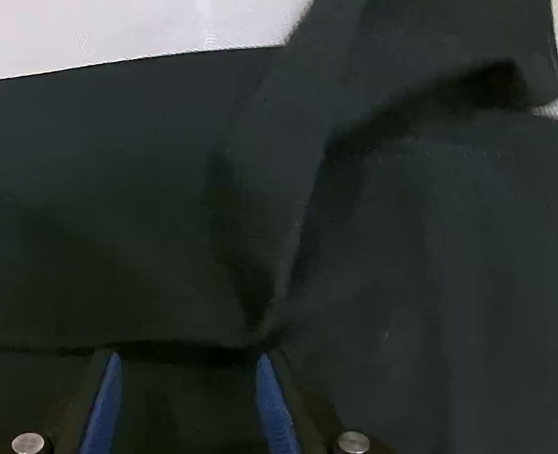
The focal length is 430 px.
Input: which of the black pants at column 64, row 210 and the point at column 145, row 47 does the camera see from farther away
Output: point at column 145, row 47
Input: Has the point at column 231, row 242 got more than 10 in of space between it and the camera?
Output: no
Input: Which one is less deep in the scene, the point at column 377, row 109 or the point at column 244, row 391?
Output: point at column 244, row 391
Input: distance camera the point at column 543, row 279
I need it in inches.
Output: 6.0
